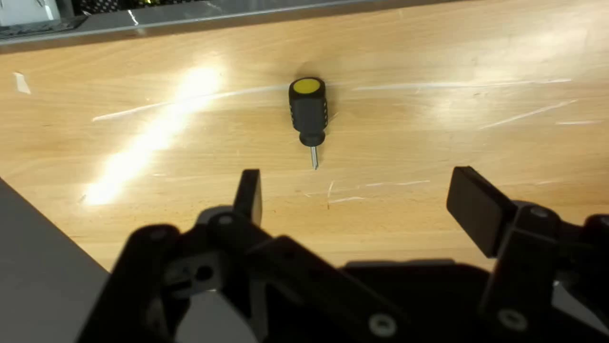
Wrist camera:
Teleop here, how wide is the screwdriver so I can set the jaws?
Approx. 1.2 inches.
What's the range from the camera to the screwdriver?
Approx. 10.9 inches.
